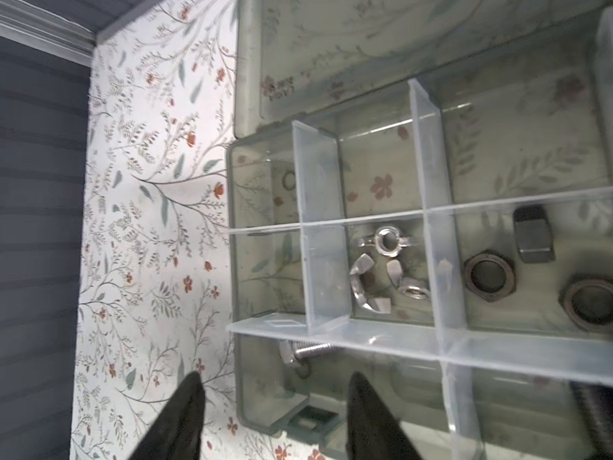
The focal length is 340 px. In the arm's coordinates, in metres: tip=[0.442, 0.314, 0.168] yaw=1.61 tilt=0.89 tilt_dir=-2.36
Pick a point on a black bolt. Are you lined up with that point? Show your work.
Black bolt: pixel (611, 436)
Spot straight below the gripper: (271, 390)
Offset right in the picture ≈ 0.078 m
Offset up in the picture ≈ -0.039 m
Picture right, in the arm's axes = (cos(yaw), sin(yaw)) = (cos(1.61), sin(1.61)) = (-0.039, 0.999)
Picture up, in the arm's axes = (-sin(yaw), cos(yaw)) = (-0.999, -0.039)
Move = offset right × picture right + offset up × picture up = 0.078 × (-0.039, 0.999) + (-0.039) × (-0.999, -0.039) = (0.036, 0.079) m
Target = tip + move = (0.442, 0.314) + (0.036, 0.079) = (0.478, 0.393) m
Length of the move = √(0.036² + 0.079²) = 0.087 m
Lined up (within 0.02 m)? 0.087 ≥ 0.02, so no
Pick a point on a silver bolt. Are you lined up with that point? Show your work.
Silver bolt: pixel (306, 351)
Spot straight below the gripper: (271, 390)
Offset right in the picture ≈ -0.081 m (as if seen from straight overhead; perspective puts the point's pixel right of the landing spot)
Offset up in the picture ≈ -0.032 m (as if seen from straight overhead; perspective puts the point's pixel above the landing spot)
Picture right, in the arm's axes = (cos(yaw), sin(yaw)) = (cos(1.61), sin(1.61)) = (-0.039, 0.999)
Picture up, in the arm's axes = (-sin(yaw), cos(yaw)) = (-0.999, -0.039)
Move = offset right × picture right + offset up × picture up = -0.081 × (-0.039, 0.999) + (-0.032) × (-0.999, -0.039) = (0.035, -0.080) m
Target = tip + move = (0.442, 0.314) + (0.035, -0.080) = (0.477, 0.234) m
Length of the move = √(0.035² + (-0.080)²) = 0.087 m
Lined up (within 0.02 m)? 0.087 ≥ 0.02, so no
